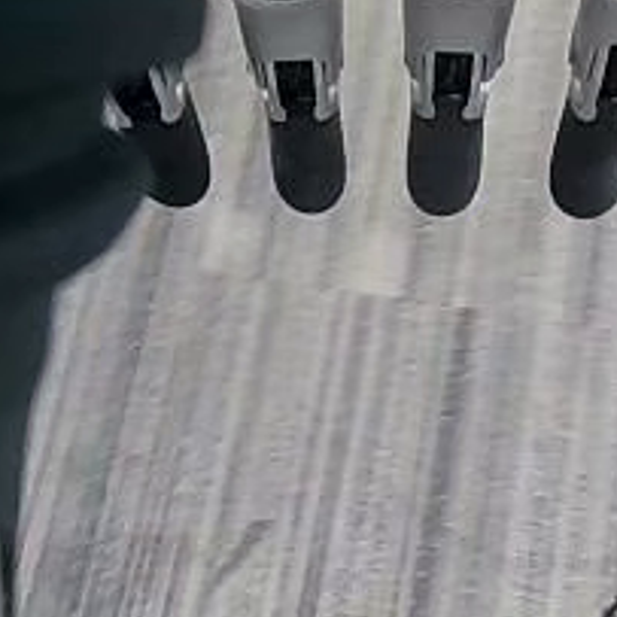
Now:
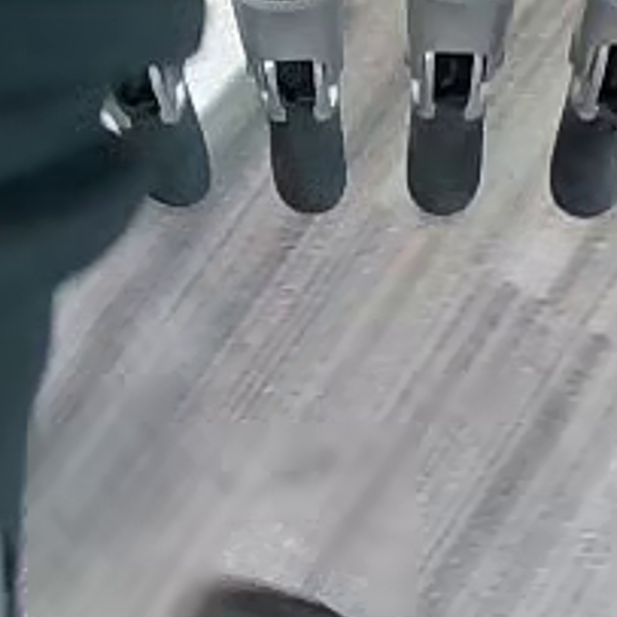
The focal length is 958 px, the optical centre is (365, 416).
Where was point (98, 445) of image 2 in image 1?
out of view
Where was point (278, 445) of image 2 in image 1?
[205, 538]
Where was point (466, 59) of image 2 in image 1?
on the gripper
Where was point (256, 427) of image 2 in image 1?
[176, 530]
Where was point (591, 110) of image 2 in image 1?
on the gripper
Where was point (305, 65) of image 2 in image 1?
on the gripper
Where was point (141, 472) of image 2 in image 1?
out of view
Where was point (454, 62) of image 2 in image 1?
on the gripper
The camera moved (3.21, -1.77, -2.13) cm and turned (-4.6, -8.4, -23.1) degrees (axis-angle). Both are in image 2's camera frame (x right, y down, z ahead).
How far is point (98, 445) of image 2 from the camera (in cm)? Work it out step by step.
Same point in image 1: out of view, so can't triangulate
Depth ~ 63.0 cm
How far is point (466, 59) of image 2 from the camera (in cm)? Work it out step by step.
Same point in image 1: it moves with the camera, so can't triangulate
Depth ~ 17.1 cm
